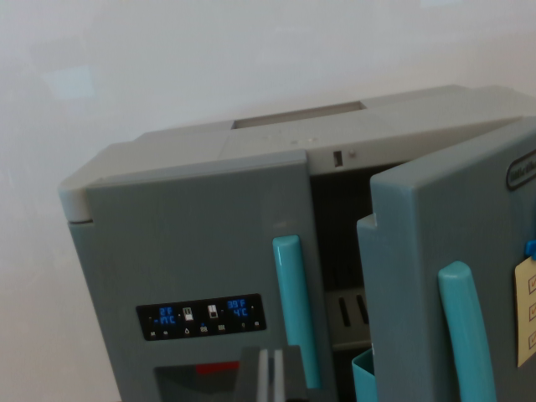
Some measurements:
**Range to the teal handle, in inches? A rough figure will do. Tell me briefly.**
12 inches from the camera.

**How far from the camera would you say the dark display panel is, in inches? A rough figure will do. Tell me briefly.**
Roughly 13 inches from the viewpoint.

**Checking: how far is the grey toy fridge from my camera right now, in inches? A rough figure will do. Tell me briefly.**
Somewhere near 12 inches.

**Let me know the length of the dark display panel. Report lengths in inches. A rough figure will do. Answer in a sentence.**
My estimate is 3 inches.

